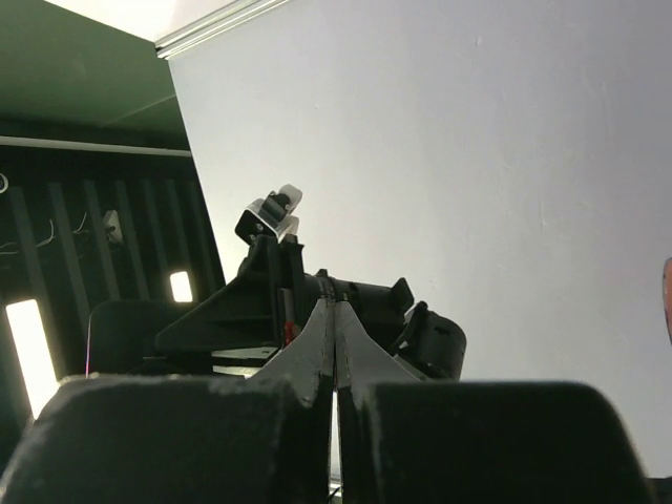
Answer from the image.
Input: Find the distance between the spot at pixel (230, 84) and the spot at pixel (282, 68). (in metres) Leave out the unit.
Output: 0.141
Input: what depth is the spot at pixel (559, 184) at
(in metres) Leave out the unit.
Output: 0.632
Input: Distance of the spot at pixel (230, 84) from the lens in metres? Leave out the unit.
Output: 0.885
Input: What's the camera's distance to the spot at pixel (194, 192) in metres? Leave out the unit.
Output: 2.602
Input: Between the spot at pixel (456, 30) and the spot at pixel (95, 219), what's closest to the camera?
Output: spot at pixel (456, 30)
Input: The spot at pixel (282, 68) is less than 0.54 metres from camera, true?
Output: no
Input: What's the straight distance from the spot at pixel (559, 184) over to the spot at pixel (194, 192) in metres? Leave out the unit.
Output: 2.357
